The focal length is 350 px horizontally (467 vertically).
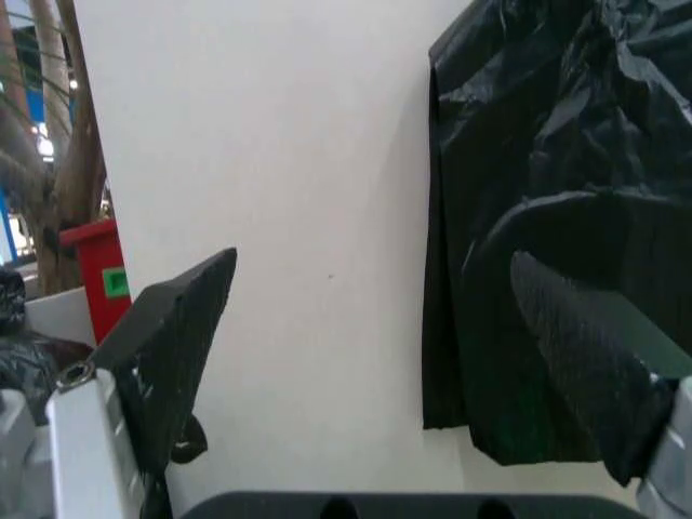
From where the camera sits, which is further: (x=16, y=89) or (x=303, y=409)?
(x=16, y=89)

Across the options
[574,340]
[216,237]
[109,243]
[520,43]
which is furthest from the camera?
[109,243]

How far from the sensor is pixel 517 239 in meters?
0.400

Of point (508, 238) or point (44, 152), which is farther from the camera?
point (44, 152)

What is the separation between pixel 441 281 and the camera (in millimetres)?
430

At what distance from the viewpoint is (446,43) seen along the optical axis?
0.374m

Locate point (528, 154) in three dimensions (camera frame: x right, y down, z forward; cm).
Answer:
(20.4, -9.1, 38.6)

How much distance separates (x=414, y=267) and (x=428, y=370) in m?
0.103

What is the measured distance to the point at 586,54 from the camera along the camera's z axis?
0.373m

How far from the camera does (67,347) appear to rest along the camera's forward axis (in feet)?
1.550

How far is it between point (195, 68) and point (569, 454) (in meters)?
0.584

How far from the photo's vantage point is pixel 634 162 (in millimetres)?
372

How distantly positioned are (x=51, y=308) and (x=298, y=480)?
0.532m

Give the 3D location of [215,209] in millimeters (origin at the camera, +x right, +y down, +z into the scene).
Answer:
(-166, -54, 457)

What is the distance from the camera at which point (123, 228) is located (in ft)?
1.504

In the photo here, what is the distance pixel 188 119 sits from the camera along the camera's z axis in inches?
17.32

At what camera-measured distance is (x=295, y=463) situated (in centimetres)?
51.1

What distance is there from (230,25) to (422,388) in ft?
1.427

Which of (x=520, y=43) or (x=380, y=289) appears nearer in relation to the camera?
(x=520, y=43)

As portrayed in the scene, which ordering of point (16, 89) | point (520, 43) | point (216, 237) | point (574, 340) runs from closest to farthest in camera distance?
point (574, 340) → point (520, 43) → point (216, 237) → point (16, 89)

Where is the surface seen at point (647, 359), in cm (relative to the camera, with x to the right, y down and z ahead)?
(6.3, 1.5, 7.2)

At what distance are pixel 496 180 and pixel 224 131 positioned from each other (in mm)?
330

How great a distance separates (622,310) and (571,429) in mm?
421
